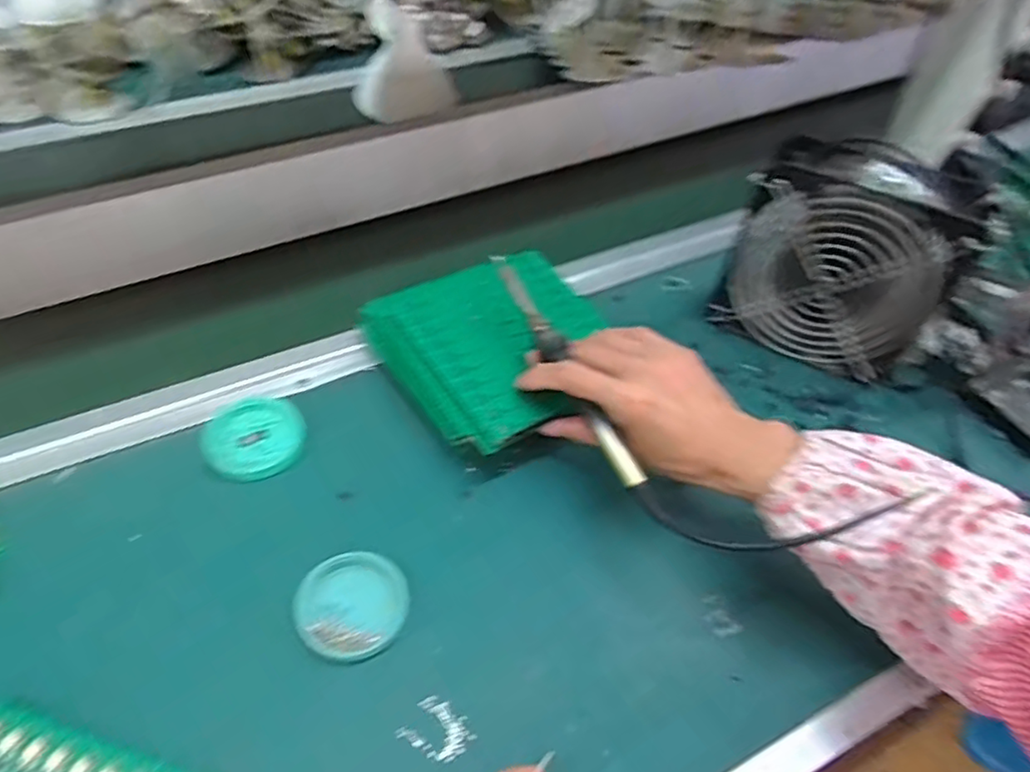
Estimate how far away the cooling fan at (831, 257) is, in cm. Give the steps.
Opposite edges: (750, 176), (981, 253)
Actual size ≈ 18.5 cm
Size in the image = √((981 − 750)² + (253 − 176)²) = 243 px
Focal length ≈ 620 px
Depth = focal length × actual size ÷ size in the image = 620 × 18.5 ÷ 243 = 47.2 cm
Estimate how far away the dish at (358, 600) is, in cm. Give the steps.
Opposite edges: (291, 607), (409, 607)
Actual size ≈ 7.2 cm
Size in the image = 409 − 291 = 118 px
Depth = focal length × actual size ÷ size in the image = 620 × 7.2 ÷ 118 = 37.8 cm
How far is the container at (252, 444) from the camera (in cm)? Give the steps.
Opposite edges: (199, 437), (306, 437)
Actual size ≈ 7.7 cm
Size in the image = 306 − 199 = 107 px
Depth = focal length × actual size ÷ size in the image = 620 × 7.7 ÷ 107 = 44.6 cm
